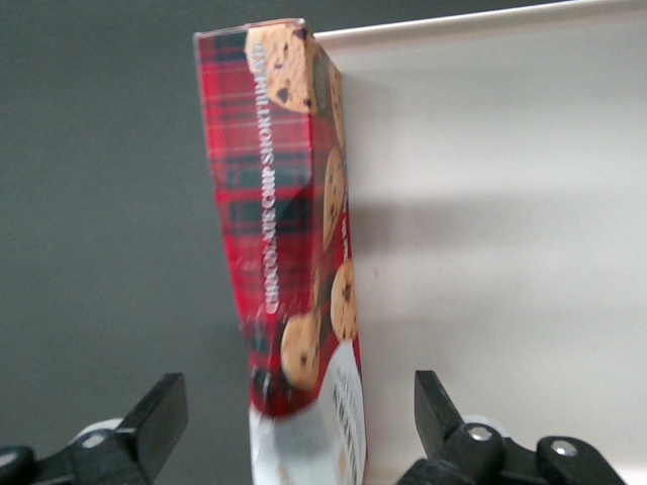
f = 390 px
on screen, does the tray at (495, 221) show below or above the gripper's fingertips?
In the shot, the tray at (495, 221) is above the gripper's fingertips.
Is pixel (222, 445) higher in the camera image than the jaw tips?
No.
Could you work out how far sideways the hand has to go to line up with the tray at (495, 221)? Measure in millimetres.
My estimate is 100 mm to the right.
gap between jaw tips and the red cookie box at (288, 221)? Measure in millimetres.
approx 76 mm
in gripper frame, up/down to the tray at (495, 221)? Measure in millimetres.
Looks like 59 mm up.
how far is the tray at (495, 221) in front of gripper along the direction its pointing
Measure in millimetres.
About 49 mm.
